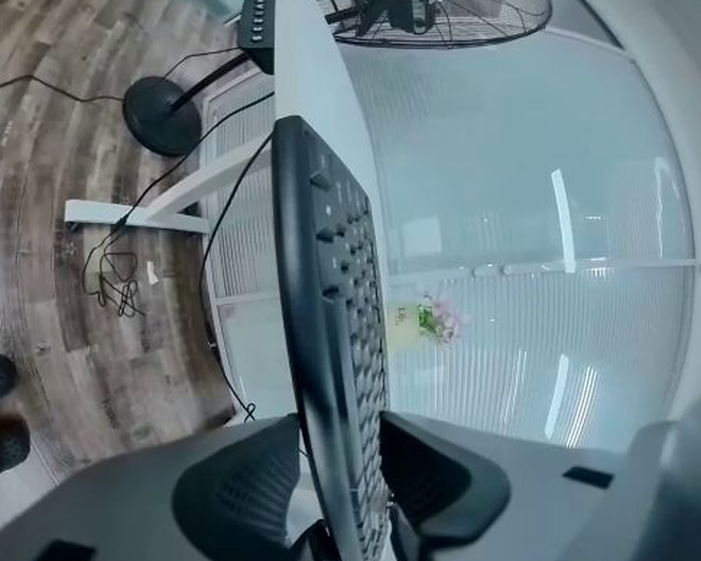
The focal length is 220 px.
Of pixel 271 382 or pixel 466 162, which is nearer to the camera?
pixel 466 162

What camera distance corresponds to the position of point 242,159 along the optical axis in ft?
1.262

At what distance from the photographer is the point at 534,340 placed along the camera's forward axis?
0.558 m

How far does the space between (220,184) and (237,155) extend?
101 millimetres

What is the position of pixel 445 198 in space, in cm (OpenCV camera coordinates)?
(28.2, -24.5, 61.2)

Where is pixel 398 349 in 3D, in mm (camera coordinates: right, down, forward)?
(110, 155, 475)

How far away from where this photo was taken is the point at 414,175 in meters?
0.631

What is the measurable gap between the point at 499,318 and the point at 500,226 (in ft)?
0.897

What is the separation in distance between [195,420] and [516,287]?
3.910 ft

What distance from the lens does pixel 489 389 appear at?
59.6 centimetres

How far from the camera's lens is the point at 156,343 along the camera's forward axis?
1.774 ft

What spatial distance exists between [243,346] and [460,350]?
0.802 metres

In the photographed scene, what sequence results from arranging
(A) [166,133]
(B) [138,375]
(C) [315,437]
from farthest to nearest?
(A) [166,133] → (B) [138,375] → (C) [315,437]

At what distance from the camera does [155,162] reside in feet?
1.903

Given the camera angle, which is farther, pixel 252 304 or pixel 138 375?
pixel 252 304

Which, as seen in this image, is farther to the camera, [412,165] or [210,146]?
[210,146]

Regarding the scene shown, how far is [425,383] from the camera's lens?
0.647 m

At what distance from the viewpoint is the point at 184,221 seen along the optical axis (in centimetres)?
66.3

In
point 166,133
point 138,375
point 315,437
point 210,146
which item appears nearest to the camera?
point 315,437

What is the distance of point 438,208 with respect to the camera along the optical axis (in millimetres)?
618

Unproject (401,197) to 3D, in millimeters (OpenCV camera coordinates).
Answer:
(153, -253, 644)

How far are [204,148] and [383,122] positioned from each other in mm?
769

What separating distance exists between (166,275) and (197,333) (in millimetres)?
248
